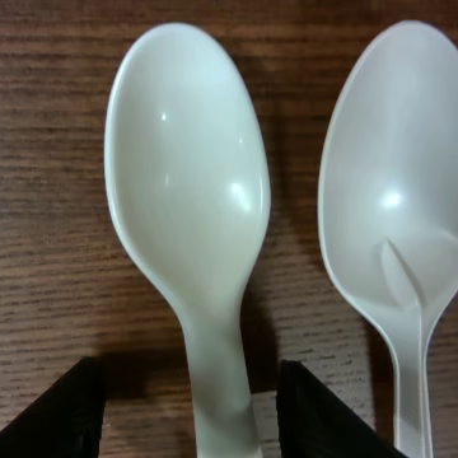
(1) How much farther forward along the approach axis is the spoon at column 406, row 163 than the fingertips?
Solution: Still 1.0 centimeters.
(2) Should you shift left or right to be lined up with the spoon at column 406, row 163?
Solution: I'm going with right.
